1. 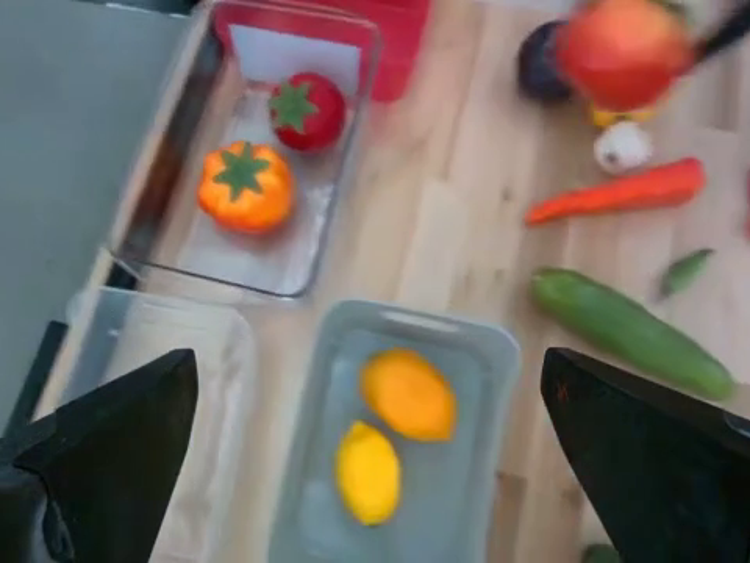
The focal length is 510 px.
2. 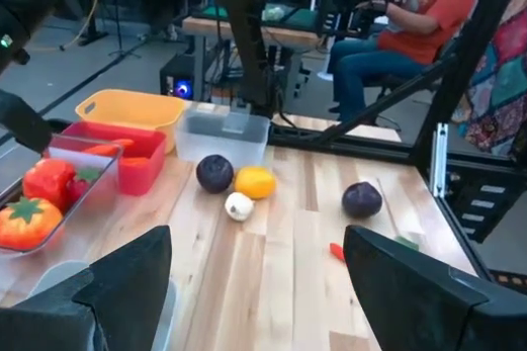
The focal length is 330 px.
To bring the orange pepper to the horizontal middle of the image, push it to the right.
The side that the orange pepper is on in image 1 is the left.
